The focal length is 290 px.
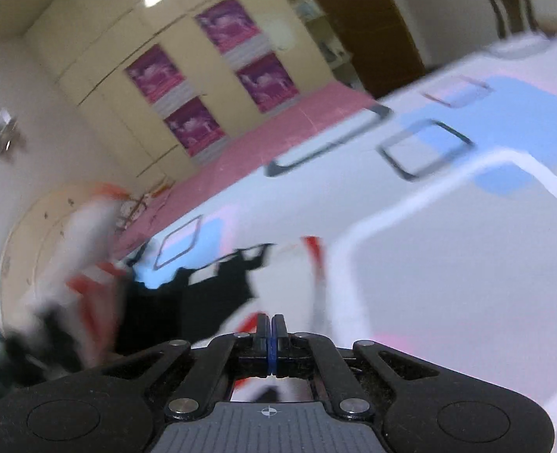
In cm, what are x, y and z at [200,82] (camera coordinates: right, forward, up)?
(-66.9, 229.7, 128.3)

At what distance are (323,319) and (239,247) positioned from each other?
0.186 m

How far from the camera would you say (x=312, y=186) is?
16.03 inches

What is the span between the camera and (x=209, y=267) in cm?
37.7

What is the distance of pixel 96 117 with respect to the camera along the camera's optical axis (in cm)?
225.3

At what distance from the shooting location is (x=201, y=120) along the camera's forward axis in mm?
2476

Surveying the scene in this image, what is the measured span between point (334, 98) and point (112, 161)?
2050 mm

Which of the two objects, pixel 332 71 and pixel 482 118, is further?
pixel 332 71

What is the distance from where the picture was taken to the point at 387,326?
0.196 metres

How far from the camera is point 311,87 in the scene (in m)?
2.422

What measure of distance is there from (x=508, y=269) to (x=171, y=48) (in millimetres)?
2730

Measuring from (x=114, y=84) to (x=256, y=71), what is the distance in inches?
51.63

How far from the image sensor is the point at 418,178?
29.9 cm

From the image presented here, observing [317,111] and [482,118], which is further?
[317,111]

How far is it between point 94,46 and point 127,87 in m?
0.578

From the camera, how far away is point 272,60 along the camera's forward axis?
89.14 inches

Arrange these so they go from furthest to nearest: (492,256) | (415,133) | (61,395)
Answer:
(415,133)
(492,256)
(61,395)

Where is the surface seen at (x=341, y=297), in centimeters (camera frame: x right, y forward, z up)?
(5.4, 24.0, -6.0)

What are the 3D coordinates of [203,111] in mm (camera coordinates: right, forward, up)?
(-663, 2434, 1046)

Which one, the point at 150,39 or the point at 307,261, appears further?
the point at 150,39

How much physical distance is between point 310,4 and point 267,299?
3069 mm

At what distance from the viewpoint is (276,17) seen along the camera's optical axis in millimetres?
2061

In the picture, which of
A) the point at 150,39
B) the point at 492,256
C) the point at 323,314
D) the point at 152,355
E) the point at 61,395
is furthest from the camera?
the point at 150,39
